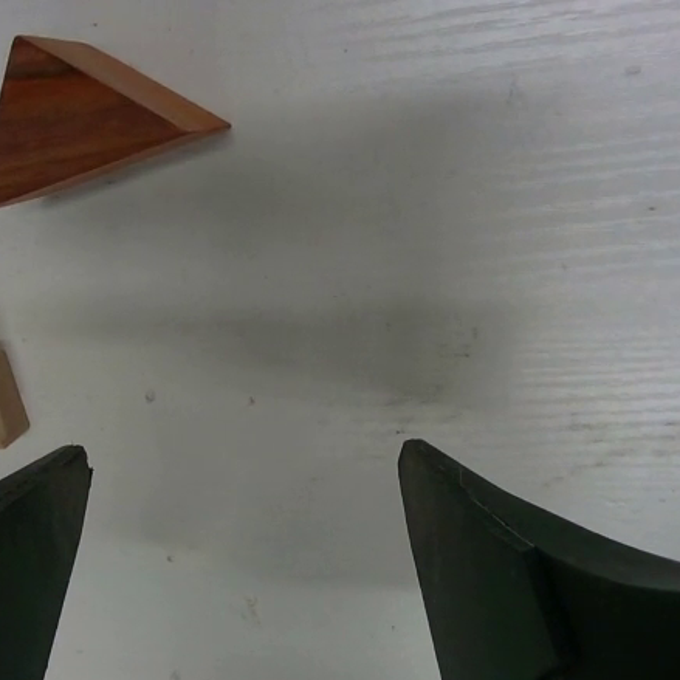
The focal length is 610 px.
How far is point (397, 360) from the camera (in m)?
0.161
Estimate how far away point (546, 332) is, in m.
0.148
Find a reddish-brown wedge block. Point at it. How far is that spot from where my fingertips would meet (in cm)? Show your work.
Where the fingertips would meet: pixel (243, 455), depth ≈ 14.9 cm
Reddish-brown wedge block: pixel (78, 116), depth ≈ 12.7 cm
Forward = object depth - fingertip depth = 12.7 - 14.9 = -2.2 cm
Right of the fingertips ≈ -3.4 cm
Down from the fingertips ≈ -7.3 cm
Total distance = √(forward² + right² + down²) = √((-2.2)² + (-3.4)² + (-7.3)²) = 8.3 cm
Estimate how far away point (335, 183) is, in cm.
14.6
